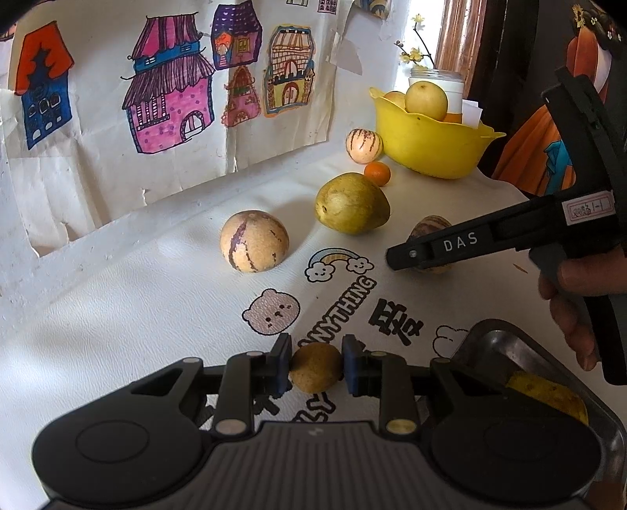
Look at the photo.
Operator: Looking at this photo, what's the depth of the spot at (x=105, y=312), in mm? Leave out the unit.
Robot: 165
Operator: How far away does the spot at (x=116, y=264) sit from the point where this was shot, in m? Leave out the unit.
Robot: 0.199
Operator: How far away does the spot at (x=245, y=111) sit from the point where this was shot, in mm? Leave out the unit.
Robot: 239
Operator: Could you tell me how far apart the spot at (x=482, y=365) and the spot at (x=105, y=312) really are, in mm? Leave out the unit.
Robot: 268
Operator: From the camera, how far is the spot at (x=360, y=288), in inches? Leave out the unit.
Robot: 8.6
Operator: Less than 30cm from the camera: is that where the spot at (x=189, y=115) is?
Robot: yes
